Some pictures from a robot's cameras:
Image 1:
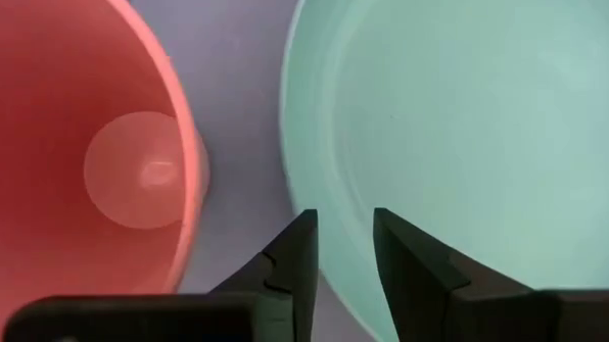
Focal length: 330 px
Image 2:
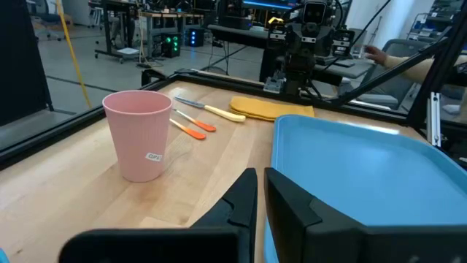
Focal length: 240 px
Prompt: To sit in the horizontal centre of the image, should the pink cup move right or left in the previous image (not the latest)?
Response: right

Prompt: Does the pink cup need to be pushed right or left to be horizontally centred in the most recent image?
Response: right

